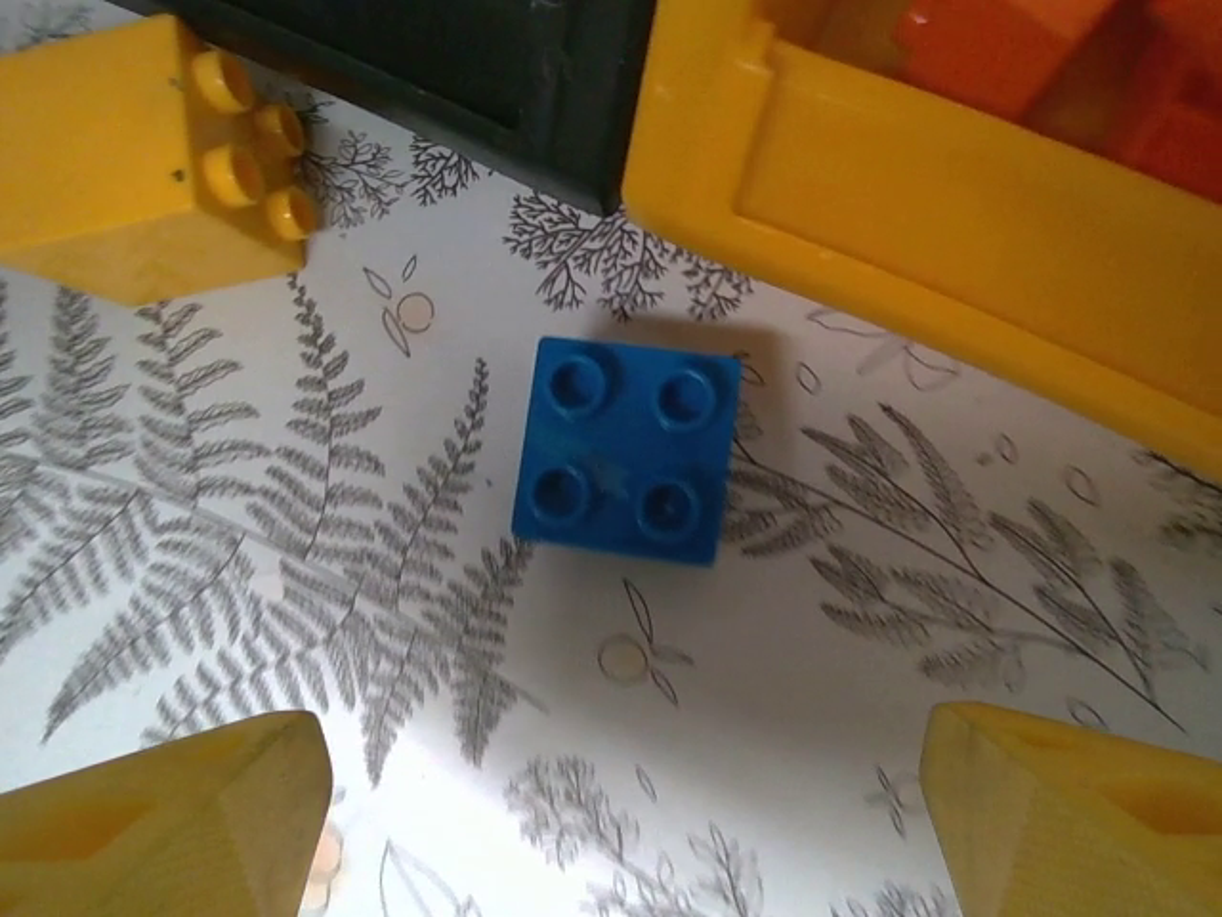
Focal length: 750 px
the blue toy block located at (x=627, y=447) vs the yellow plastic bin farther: The blue toy block.
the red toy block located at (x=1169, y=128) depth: 0.099 meters.
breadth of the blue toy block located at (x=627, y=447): 0.031 meters.
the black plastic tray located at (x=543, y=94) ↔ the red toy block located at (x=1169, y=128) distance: 0.084 meters.
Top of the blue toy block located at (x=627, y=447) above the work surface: 0.023 meters.
